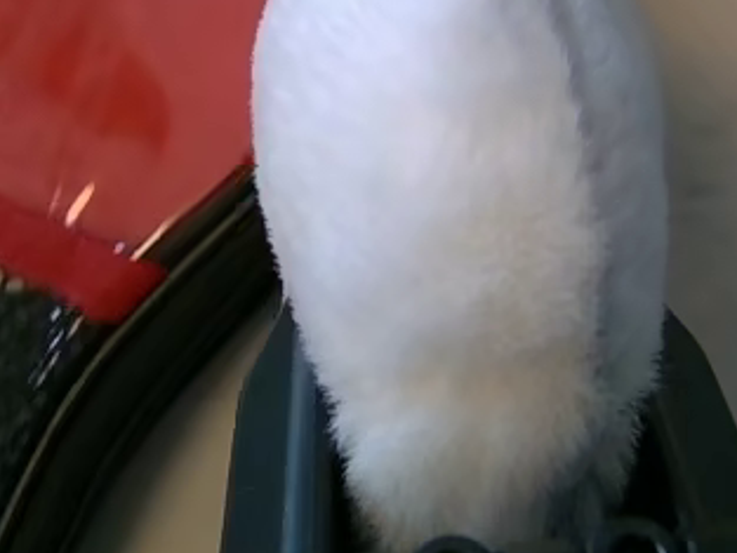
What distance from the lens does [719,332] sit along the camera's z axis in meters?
0.153

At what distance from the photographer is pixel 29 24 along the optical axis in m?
0.197

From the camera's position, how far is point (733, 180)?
0.514ft

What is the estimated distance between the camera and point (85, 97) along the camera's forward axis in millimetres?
190

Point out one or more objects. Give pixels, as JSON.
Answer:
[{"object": "white fluffy ball", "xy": [462, 191]}]

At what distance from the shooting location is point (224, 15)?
187 millimetres
